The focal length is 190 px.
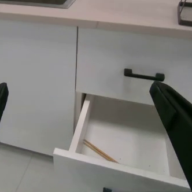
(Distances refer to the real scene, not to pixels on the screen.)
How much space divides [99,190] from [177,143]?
0.458 meters

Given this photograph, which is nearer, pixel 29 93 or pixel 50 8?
pixel 50 8

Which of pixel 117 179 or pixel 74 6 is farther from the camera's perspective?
pixel 74 6

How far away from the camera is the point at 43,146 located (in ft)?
2.660

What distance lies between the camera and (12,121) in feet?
2.422

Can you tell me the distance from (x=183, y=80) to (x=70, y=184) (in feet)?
1.362

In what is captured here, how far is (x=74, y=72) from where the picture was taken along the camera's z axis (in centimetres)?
55.6

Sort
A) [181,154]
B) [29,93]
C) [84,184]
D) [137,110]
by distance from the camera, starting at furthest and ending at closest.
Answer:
1. [137,110]
2. [29,93]
3. [84,184]
4. [181,154]

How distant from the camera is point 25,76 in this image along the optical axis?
590mm

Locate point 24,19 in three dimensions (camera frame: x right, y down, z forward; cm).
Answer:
(-18.0, -19.4, 46.0)

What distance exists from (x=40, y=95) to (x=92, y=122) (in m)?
0.227

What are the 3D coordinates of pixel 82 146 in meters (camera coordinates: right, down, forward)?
(-0.047, 0.170, 0.633)

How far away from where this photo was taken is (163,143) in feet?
2.322

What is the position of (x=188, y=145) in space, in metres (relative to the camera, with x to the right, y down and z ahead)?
(0.045, 0.024, 0.100)

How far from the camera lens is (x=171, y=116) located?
0.372ft

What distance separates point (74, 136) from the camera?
1.718ft

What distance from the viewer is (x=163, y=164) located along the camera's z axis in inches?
25.58

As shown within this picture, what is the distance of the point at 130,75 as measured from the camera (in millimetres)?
518

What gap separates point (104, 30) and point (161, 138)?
0.454 meters

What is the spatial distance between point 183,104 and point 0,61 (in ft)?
1.911

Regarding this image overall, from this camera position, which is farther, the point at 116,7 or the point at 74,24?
the point at 116,7

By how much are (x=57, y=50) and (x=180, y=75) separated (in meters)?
0.328

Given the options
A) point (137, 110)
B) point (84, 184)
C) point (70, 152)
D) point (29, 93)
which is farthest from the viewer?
point (137, 110)
